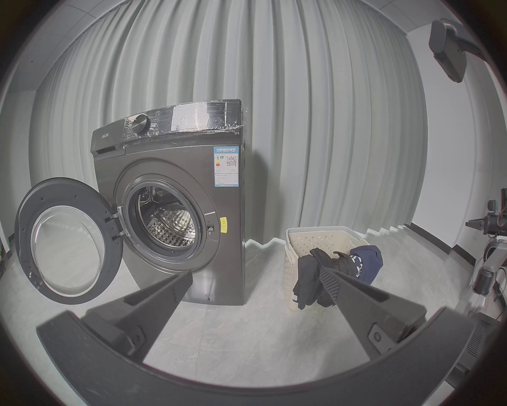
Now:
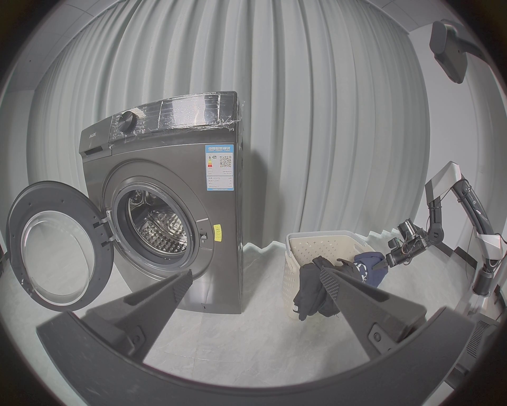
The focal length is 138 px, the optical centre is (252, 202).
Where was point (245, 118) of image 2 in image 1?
[247, 121]
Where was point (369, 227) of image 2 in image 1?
[367, 224]
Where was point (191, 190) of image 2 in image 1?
[201, 186]
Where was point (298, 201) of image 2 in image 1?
[297, 199]
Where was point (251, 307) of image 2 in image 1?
[253, 299]
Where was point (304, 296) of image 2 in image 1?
[302, 285]
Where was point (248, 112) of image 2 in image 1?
[250, 115]
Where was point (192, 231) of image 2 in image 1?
[200, 224]
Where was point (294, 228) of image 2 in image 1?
[294, 224]
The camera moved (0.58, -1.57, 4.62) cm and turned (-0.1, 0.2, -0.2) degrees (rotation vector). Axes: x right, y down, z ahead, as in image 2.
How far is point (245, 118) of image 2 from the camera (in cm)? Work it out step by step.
Match in image 1: (247, 121)
Lens distortion: too large to triangulate
Estimated depth ≈ 75.6 cm
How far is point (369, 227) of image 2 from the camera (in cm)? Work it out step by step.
Match in image 1: (367, 224)
Lens distortion: too large to triangulate
Estimated depth ≈ 107.6 cm
